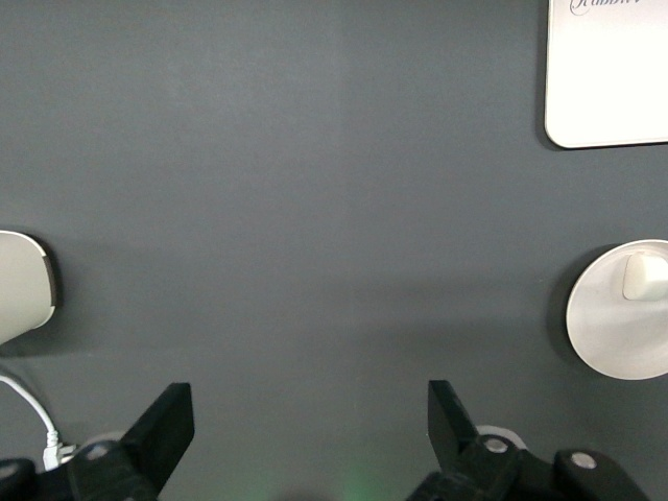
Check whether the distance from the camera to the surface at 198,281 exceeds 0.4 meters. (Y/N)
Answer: Y.
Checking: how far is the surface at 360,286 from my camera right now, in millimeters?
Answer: Around 559 millimeters.
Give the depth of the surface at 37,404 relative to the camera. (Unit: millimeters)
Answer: Around 589 millimeters.
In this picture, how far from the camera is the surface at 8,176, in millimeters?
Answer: Around 526 millimeters.
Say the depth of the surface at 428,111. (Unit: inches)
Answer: Around 20.1 inches.
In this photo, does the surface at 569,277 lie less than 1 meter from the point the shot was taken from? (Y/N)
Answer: Y.
